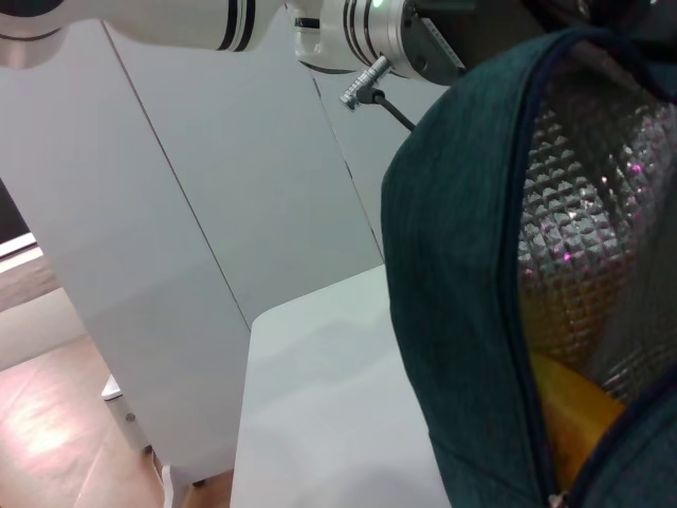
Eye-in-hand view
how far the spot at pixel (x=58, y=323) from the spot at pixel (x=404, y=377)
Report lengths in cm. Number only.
367.2
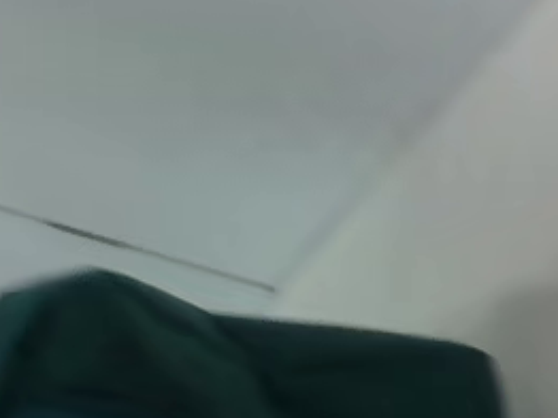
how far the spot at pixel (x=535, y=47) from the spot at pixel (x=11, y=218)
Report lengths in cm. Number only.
35.7
